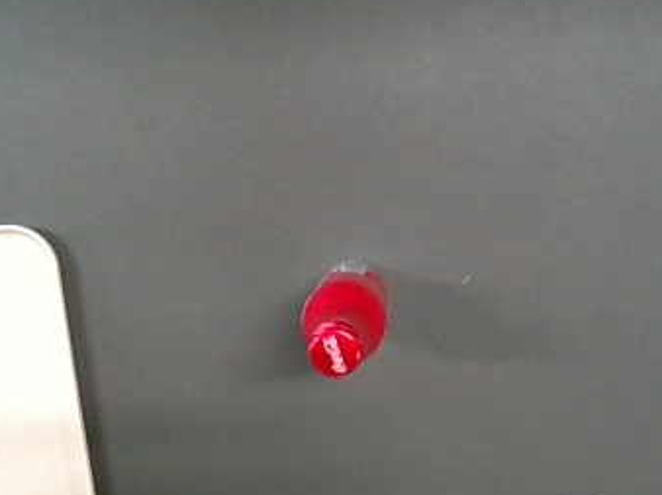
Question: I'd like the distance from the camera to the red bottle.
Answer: 41.1 centimetres from the camera.

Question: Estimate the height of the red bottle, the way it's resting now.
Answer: It's 18.7 centimetres tall.

